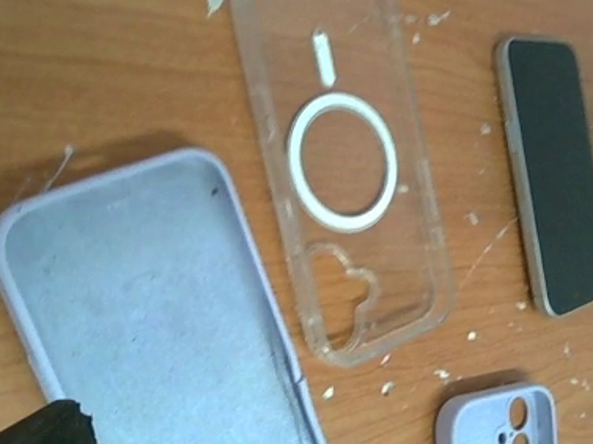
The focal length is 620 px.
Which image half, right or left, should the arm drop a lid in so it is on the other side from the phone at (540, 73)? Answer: left
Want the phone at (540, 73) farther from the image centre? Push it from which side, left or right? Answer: left
